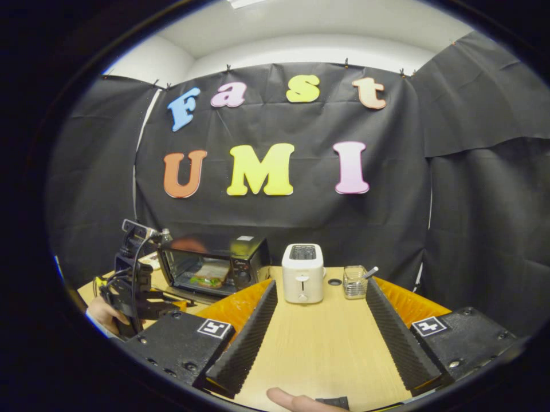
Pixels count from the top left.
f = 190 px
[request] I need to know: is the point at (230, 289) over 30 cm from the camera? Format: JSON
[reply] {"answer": true}
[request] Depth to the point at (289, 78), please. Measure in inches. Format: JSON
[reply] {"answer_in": 34.3}
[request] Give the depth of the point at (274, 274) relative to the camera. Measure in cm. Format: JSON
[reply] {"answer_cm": 74.2}
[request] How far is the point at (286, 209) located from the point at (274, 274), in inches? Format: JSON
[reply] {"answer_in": 14.8}
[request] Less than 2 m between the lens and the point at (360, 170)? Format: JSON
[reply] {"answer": true}
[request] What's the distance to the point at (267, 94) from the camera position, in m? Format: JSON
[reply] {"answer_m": 0.914}
